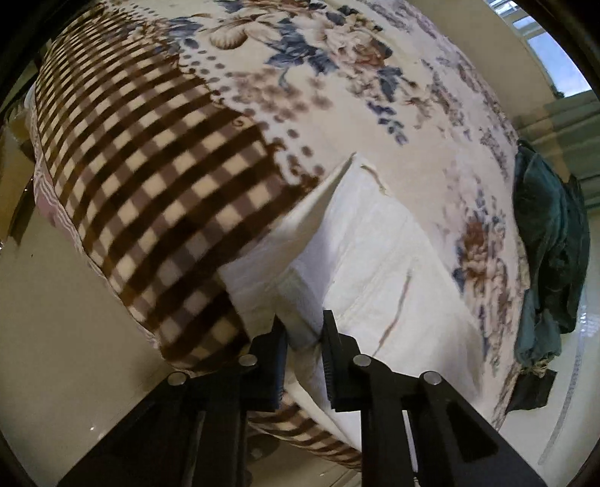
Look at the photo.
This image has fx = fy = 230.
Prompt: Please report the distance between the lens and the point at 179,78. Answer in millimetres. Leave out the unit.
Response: 154

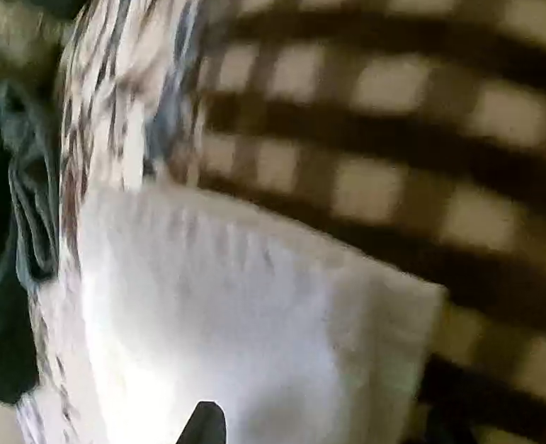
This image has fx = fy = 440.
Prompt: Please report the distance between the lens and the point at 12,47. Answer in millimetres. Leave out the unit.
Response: 484

